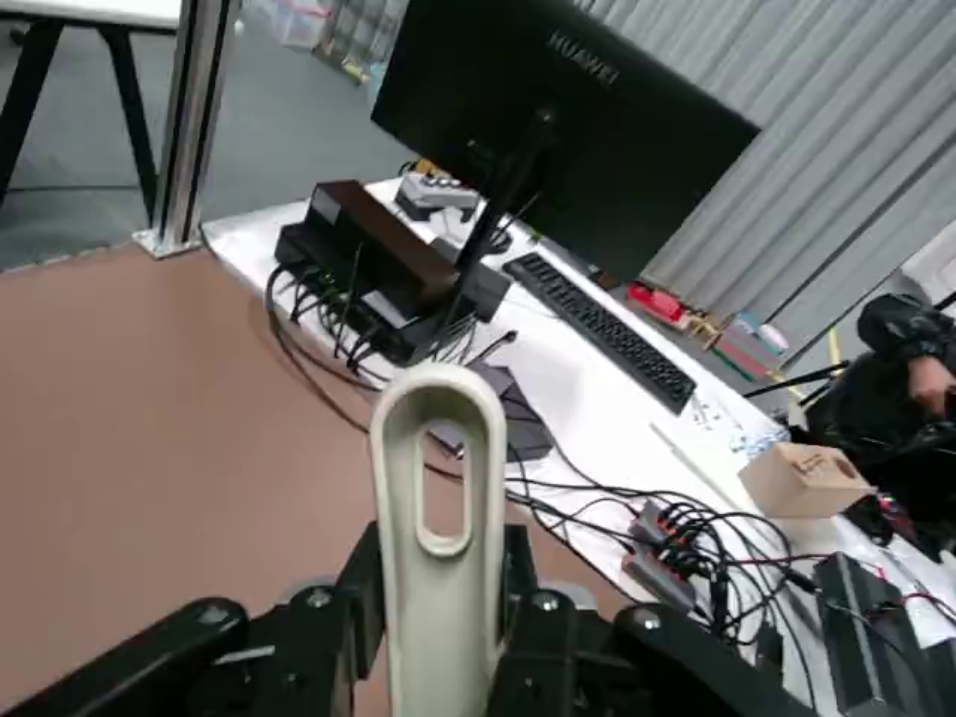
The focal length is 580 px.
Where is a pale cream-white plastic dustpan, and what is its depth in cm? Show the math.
Position in the image: (442, 578)
Opposite edges: (381, 539), (502, 539)
Size in the image = 502 - 381 = 121 px
Actual size ≈ 2.8 cm
Depth = focal length × actual size / size in the image = 580 × 2.8 / 121 = 13.4 cm
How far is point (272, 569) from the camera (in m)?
0.526
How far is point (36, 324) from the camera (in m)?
0.590
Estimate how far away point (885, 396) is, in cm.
122.9
